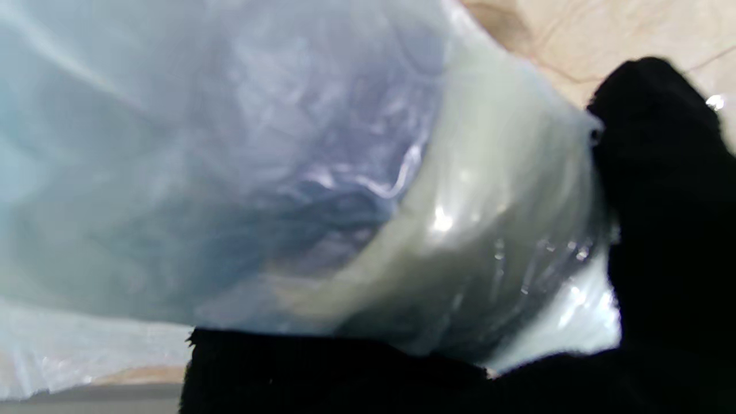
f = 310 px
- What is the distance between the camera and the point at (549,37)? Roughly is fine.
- That's 10 centimetres.
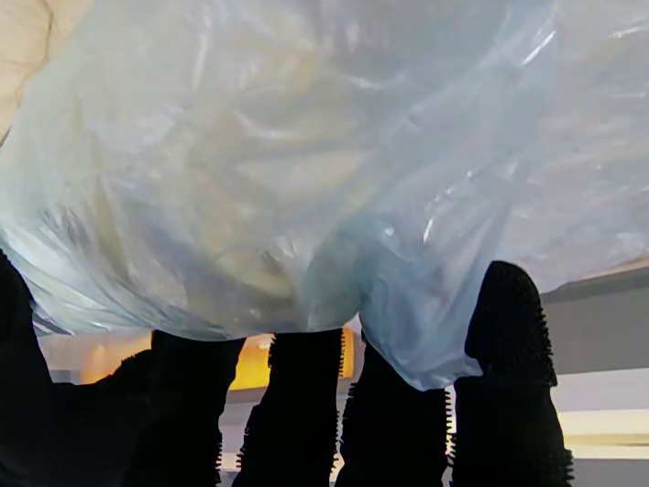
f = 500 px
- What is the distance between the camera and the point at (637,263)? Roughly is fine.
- That's 44 centimetres.
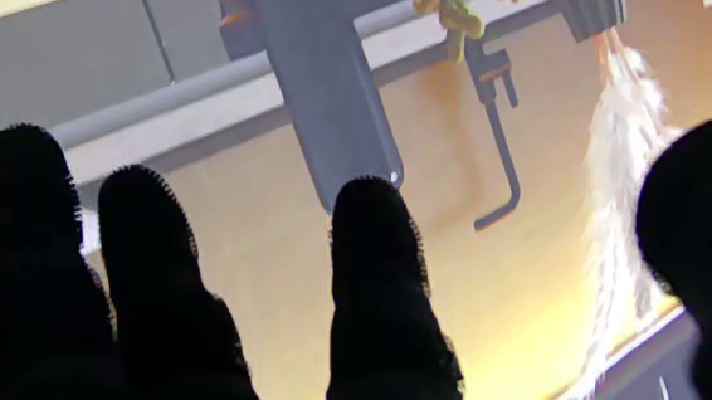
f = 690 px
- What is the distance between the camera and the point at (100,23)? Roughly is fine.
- That's 47 centimetres.
